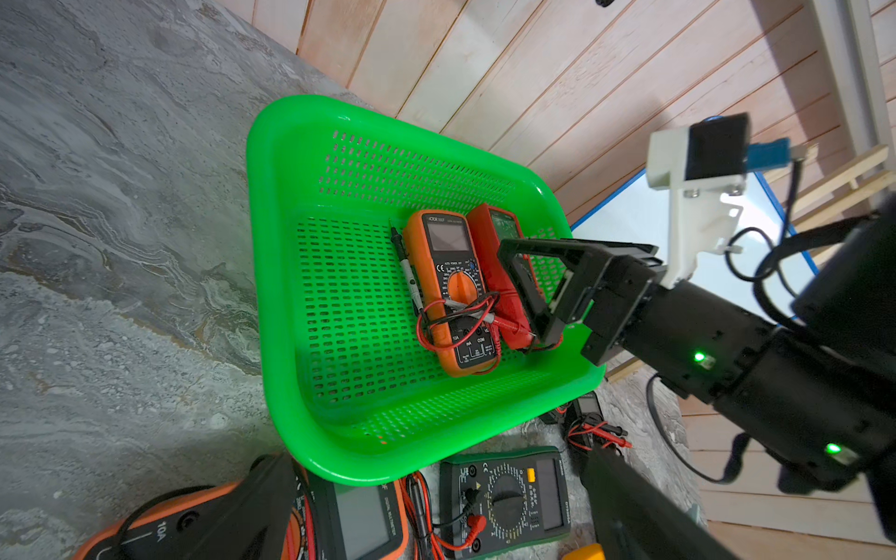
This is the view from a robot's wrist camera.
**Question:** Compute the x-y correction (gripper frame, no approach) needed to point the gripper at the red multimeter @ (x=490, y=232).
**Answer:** 6.0 cm right / 2.8 cm down

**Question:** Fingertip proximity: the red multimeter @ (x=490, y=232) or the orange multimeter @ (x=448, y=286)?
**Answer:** orange multimeter

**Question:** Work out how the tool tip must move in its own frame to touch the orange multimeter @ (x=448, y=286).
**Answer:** 0.8 cm right / 5.9 cm down / 22.7 cm forward

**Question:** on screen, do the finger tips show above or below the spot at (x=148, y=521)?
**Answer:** above

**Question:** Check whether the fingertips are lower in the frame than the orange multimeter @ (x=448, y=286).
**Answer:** yes

